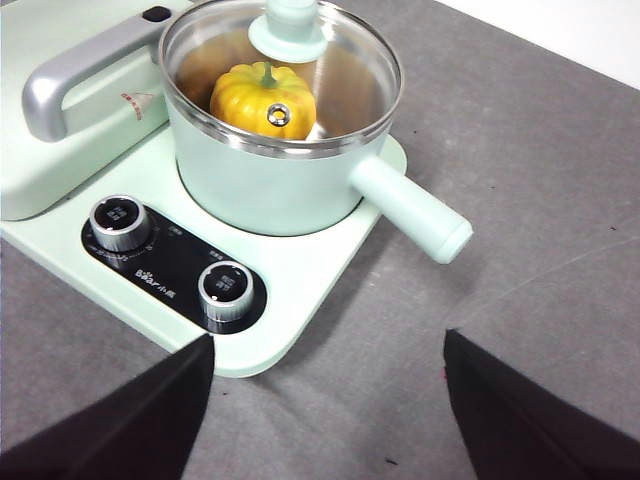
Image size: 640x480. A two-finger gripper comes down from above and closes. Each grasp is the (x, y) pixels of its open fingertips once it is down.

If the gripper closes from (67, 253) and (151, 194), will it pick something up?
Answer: No

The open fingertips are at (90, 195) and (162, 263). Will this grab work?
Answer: Yes

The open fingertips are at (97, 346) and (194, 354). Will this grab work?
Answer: No

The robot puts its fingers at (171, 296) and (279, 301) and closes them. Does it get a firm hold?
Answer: Yes

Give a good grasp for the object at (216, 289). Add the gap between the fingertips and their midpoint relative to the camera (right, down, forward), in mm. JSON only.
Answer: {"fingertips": [[181, 298], [268, 295]], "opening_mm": 54, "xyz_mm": [-65, 37, 286]}

